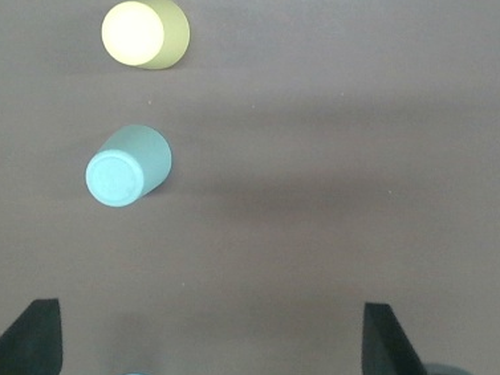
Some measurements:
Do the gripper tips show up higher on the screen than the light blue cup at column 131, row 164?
No.
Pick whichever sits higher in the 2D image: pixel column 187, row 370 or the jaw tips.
The jaw tips.
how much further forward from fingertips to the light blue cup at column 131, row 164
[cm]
31 centimetres.
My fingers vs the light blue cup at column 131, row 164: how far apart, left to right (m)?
0.10 metres to the left.
